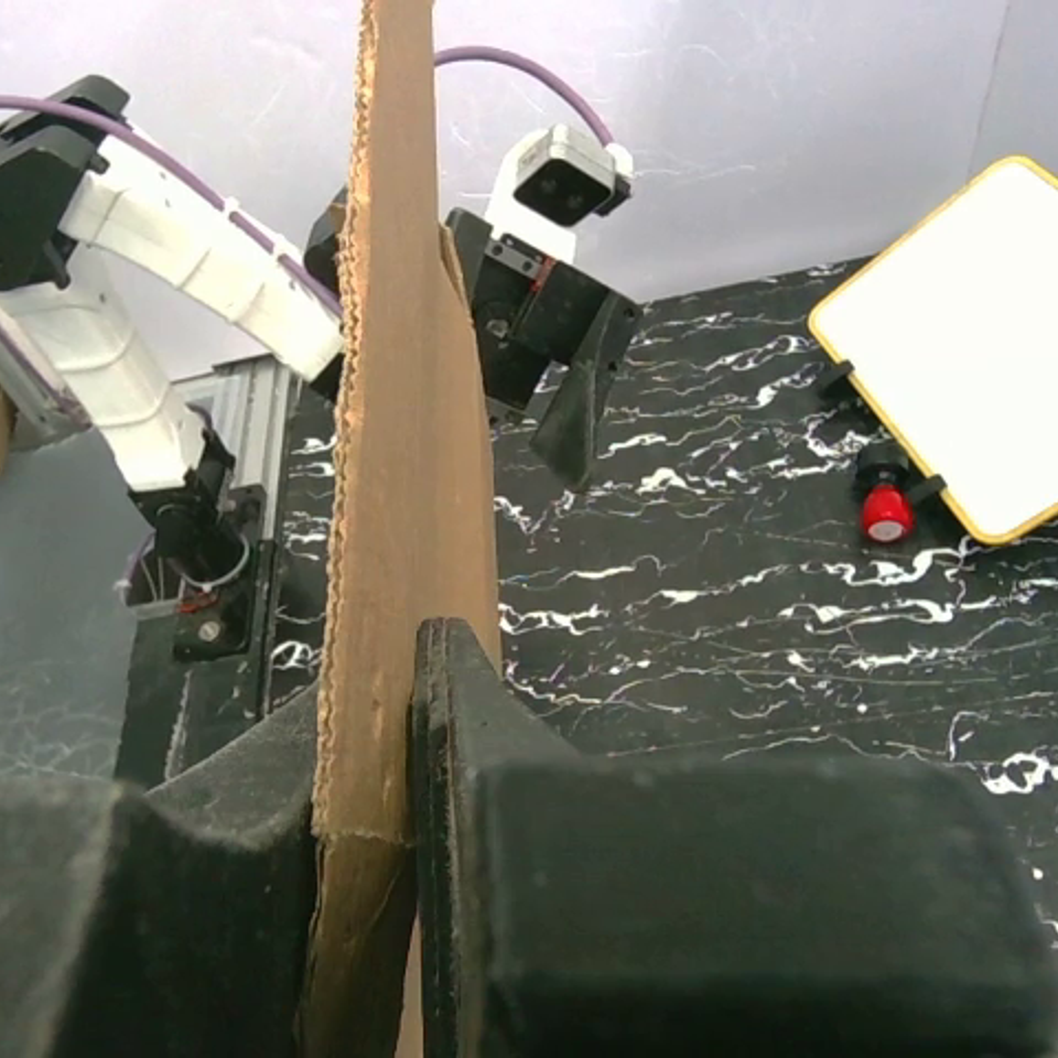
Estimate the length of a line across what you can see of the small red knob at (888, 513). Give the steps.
Real size ~ 4.5 cm
Edge pixels: (888, 486), (888, 543)
Apparent size = 543 - 486 = 57 px
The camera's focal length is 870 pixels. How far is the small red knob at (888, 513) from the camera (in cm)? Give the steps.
Depth = focal length * real size / apparent size = 870 * 4.5 / 57 = 68.7 cm
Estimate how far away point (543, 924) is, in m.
0.03
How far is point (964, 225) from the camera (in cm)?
73.4
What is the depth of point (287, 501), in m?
0.85
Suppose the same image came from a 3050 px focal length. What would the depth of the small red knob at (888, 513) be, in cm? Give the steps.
Depth = focal length * real size / apparent size = 3050 * 4.5 / 57 = 240.8 cm
